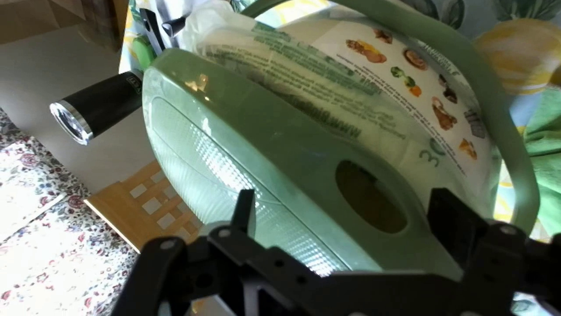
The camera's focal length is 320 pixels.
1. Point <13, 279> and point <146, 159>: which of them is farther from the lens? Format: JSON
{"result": "point <146, 159>"}
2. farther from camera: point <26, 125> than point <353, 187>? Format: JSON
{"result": true}
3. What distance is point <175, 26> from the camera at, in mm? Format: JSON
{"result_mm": 482}
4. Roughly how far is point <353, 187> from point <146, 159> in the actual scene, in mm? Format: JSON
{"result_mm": 1530}
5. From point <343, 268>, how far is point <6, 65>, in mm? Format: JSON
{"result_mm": 1731}
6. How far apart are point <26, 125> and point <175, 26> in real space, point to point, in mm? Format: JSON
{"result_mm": 1215}
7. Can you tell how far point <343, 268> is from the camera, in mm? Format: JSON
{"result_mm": 147}
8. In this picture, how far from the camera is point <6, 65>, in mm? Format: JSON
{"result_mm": 1339}
